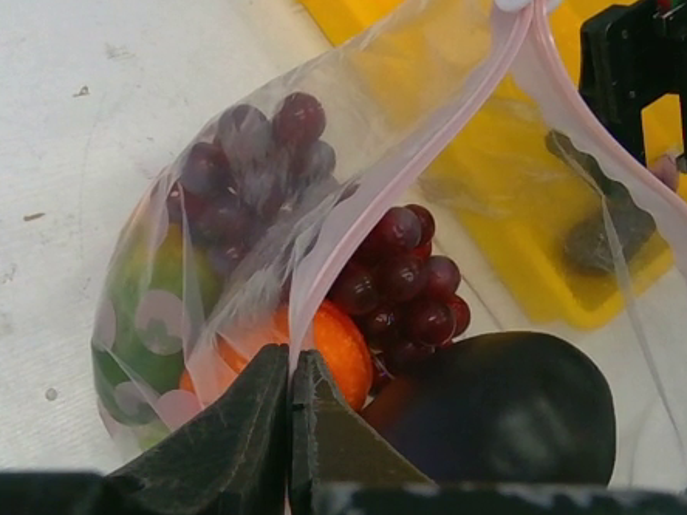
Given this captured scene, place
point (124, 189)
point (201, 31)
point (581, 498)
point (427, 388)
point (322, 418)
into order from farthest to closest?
1. point (201, 31)
2. point (124, 189)
3. point (427, 388)
4. point (322, 418)
5. point (581, 498)

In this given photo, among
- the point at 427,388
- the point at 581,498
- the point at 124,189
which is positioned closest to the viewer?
the point at 581,498

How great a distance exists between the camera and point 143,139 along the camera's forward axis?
1.448 ft

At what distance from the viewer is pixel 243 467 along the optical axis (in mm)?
80

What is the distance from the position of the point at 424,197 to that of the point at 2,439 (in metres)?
0.317

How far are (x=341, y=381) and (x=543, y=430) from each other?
0.271 ft

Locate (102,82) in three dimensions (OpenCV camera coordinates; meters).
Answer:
(-0.161, -0.117, 0.444)

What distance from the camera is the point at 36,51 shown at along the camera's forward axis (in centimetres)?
43.7

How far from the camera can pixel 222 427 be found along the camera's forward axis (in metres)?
0.094

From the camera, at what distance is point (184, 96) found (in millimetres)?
460

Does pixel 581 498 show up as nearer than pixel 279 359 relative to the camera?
Yes

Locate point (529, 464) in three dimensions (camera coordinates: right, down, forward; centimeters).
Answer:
(5.6, 6.3, 20.3)

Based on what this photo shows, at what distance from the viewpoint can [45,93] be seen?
43.0cm

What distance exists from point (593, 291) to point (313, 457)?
1.300 ft

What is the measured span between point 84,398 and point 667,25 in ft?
1.176

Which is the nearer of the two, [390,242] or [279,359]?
[279,359]

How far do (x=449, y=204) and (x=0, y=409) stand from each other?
318 mm

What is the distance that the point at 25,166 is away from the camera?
41.2 cm

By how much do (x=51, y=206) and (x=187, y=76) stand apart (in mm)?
131

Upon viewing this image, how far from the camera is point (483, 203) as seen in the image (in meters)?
0.456

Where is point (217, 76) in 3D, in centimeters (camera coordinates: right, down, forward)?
(-8.9, -12.7, 47.2)

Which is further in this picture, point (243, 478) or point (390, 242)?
point (390, 242)

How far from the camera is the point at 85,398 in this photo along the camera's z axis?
38.2 cm
